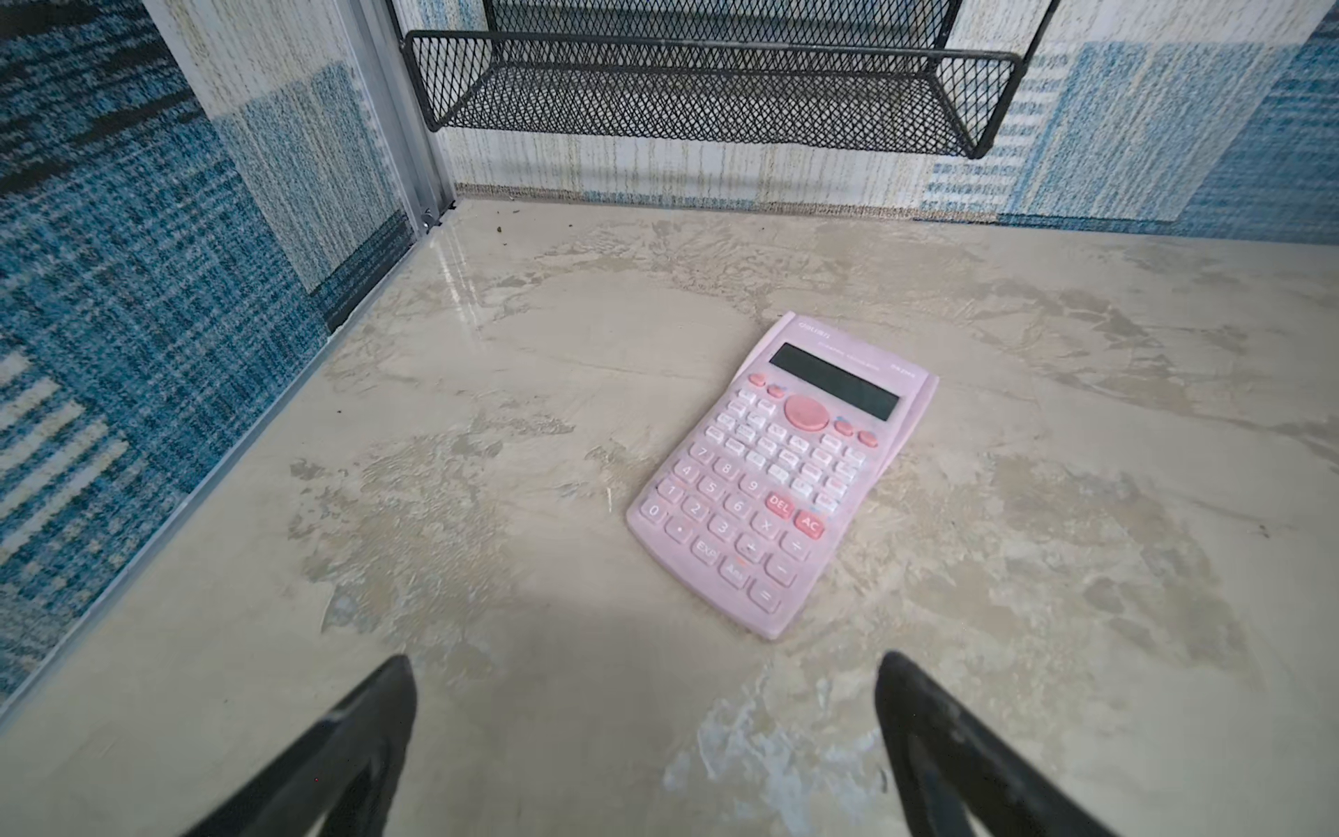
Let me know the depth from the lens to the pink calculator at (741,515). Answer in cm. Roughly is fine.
19 cm
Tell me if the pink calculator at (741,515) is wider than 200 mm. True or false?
False
